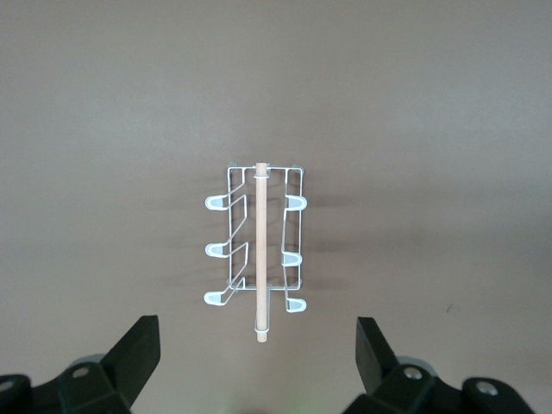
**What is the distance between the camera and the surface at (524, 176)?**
0.61 meters.

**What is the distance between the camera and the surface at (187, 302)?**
0.64 meters.

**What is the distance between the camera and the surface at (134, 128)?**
0.59 meters.

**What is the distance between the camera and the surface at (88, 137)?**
0.59 meters.

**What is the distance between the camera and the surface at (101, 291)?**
0.64 meters.

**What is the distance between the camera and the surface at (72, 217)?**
0.61 meters.

